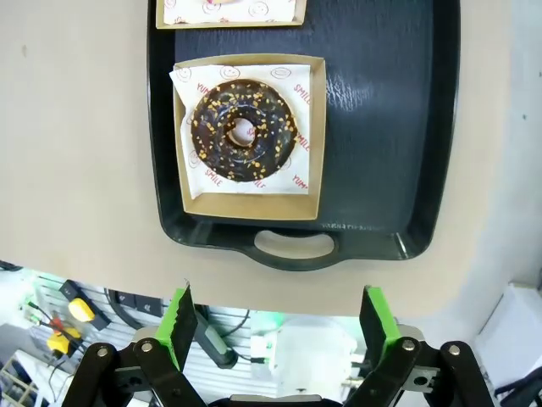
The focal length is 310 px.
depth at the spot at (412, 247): 0.304 m
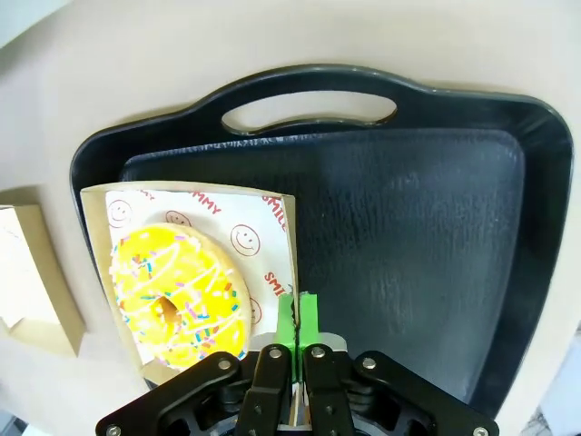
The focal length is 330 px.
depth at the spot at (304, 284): 0.199 m
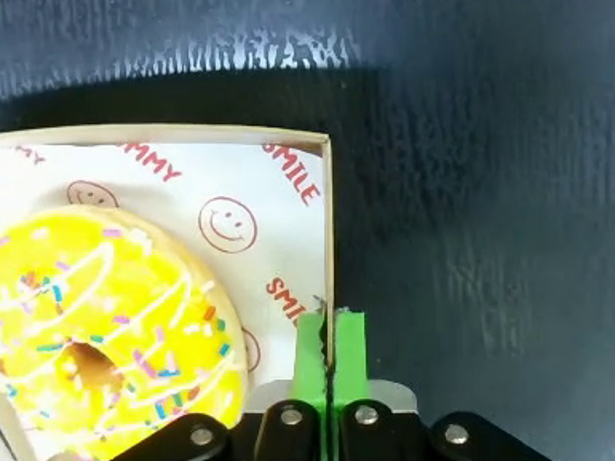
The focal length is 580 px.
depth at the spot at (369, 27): 0.144 m
